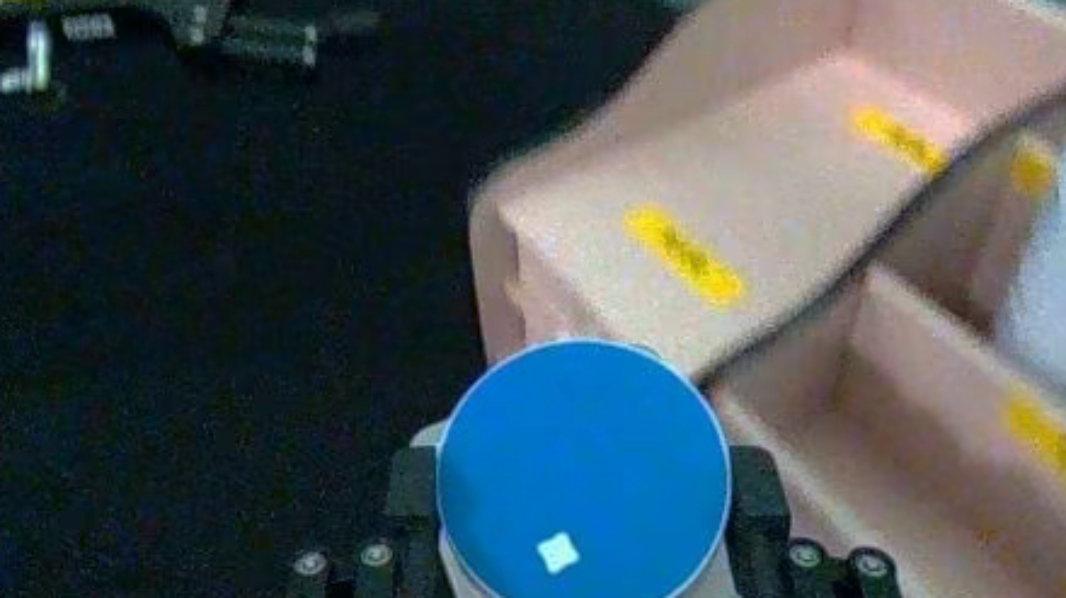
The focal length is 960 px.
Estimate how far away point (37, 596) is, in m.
0.314
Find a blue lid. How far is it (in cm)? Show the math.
Pixel: (580, 458)
Endpoints: (437, 484), (728, 484)
Apparent size = 728 - 437 = 291 px
Physical size: about 4.6 cm
Distance from the camera = focal length * physical size / apparent size = 960 * 4.6 / 291 = 15.2 cm
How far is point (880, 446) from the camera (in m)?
0.292
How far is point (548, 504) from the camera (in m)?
0.149
